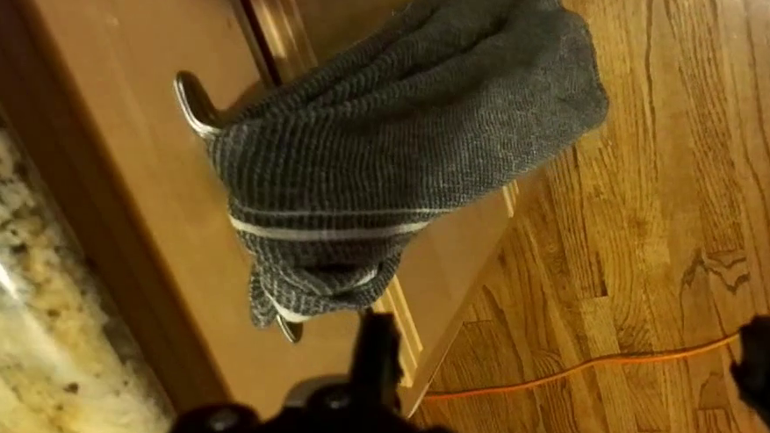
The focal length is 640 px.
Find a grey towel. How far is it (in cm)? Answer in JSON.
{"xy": [457, 98], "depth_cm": 37.1}
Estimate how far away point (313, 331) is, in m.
0.325
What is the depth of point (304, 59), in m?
0.348
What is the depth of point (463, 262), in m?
0.527
